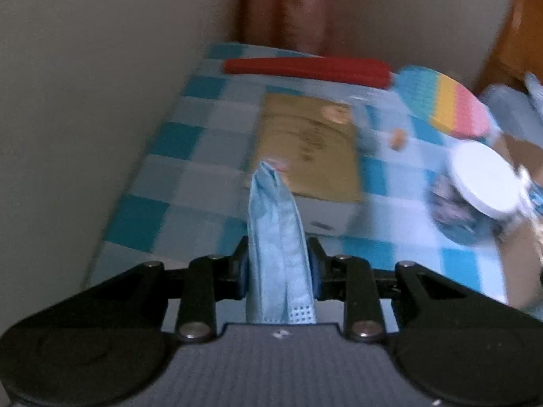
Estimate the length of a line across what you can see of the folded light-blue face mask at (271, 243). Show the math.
Physical size: about 2.6 cm
Edges: (248, 243), (306, 243)
Size in the image = 306 - 248 = 58 px
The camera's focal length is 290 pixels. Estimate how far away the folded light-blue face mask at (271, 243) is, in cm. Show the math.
Depth = focal length * physical size / size in the image = 290 * 2.6 / 58 = 13.0 cm
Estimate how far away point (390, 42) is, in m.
1.08
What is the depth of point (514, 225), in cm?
25.5
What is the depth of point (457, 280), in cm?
25.0
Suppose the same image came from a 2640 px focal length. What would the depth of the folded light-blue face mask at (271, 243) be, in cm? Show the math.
Depth = focal length * physical size / size in the image = 2640 * 2.6 / 58 = 118.3 cm
